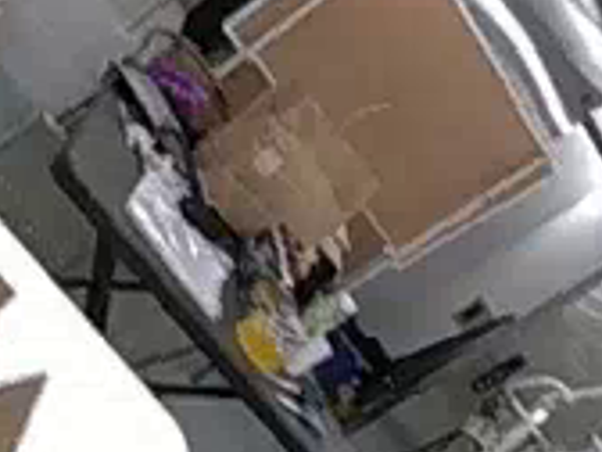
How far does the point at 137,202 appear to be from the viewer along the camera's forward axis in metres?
1.340

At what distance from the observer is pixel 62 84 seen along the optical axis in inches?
131.61

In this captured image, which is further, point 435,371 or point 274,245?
point 435,371

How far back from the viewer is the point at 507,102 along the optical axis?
3598mm

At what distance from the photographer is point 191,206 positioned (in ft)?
5.085

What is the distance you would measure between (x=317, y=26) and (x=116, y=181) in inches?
85.63

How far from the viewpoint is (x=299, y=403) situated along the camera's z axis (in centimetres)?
153.3

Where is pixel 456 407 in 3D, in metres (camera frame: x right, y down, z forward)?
(0.918, 1.081, 4.678)

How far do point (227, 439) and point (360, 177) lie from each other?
1704 mm

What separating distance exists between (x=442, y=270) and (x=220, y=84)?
9.412 ft

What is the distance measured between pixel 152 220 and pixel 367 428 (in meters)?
3.618

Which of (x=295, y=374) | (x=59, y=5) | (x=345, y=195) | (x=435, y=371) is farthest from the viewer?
(x=435, y=371)

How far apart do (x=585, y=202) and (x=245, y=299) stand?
472.4 cm

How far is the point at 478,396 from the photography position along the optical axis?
15.242ft

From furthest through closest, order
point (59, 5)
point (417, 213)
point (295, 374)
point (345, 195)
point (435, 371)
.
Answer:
point (435, 371) > point (417, 213) > point (59, 5) > point (345, 195) > point (295, 374)

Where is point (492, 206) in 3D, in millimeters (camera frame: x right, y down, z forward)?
(912, -92, 3820)

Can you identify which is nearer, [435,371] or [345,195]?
[345,195]

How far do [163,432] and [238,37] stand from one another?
8.987 ft

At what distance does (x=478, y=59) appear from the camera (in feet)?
11.473

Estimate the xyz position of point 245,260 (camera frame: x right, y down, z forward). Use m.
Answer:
(-0.127, 0.077, 1.732)

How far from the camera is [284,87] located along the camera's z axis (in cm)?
182.9

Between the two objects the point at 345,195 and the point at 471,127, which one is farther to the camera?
the point at 471,127

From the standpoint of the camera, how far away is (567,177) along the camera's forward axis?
5.656m
